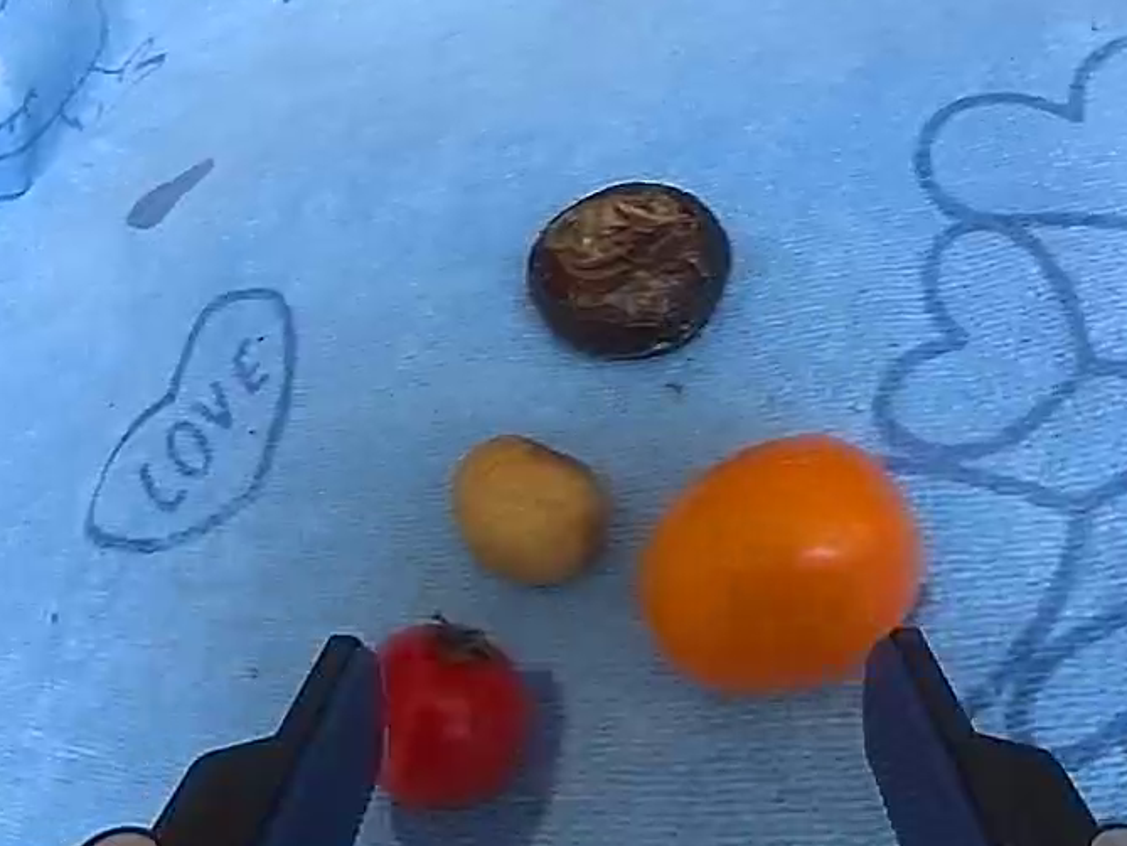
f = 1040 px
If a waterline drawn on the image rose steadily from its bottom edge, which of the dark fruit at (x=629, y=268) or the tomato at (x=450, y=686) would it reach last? the dark fruit
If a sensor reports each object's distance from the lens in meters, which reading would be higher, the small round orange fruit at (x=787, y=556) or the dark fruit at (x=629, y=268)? the dark fruit
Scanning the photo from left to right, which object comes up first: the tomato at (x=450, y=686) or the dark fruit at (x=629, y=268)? the tomato
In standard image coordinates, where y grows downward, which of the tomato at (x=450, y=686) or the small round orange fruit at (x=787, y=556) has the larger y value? the tomato
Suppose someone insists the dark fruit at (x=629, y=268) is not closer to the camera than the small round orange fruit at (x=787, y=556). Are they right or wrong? right
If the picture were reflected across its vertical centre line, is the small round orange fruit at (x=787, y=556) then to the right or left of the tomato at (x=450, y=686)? left
